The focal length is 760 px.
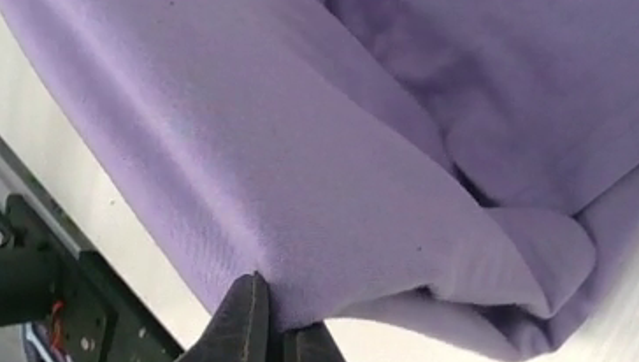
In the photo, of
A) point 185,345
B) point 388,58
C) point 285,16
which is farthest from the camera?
point 185,345

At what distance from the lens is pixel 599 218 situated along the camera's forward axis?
272 millimetres

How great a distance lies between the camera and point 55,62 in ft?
0.618

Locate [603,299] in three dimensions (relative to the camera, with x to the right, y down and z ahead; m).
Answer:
(0.102, 0.043, 0.273)

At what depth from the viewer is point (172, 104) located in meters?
0.163

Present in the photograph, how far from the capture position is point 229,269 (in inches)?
5.72

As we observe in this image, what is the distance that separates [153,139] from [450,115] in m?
0.173

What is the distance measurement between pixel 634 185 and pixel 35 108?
51.2cm

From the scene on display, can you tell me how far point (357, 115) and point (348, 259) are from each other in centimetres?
5.5

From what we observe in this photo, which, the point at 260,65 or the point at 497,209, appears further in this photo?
the point at 497,209

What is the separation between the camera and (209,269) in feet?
0.490

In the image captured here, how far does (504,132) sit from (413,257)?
152 mm

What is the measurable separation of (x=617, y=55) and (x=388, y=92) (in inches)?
3.17

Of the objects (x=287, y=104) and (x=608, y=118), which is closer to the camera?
(x=287, y=104)

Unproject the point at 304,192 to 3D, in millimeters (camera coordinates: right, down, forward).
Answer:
(-3, 2, 156)

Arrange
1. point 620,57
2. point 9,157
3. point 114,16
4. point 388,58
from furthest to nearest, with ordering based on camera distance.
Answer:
point 9,157 → point 388,58 → point 620,57 → point 114,16

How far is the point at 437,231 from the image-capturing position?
0.565 ft

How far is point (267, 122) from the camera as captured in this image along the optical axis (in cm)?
16.9

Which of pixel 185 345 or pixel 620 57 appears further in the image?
pixel 185 345

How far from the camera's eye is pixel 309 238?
0.476ft

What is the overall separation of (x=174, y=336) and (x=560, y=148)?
0.298 meters

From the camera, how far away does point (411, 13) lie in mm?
332

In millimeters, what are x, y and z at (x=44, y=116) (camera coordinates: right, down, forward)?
(-228, -53, 624)
